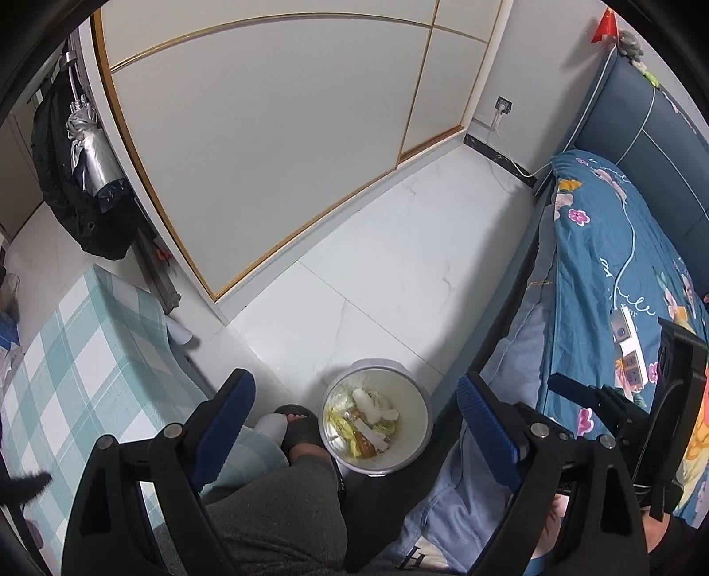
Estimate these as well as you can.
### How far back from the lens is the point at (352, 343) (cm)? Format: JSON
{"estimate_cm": 74.6}

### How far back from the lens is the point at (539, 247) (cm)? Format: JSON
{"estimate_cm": 51.3}

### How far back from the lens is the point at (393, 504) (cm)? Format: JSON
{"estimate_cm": 34.0}

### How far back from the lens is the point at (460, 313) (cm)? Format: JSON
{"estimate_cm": 83.5}

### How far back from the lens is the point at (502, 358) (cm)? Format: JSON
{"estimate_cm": 36.2}

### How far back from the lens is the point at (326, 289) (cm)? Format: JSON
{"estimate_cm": 80.8}

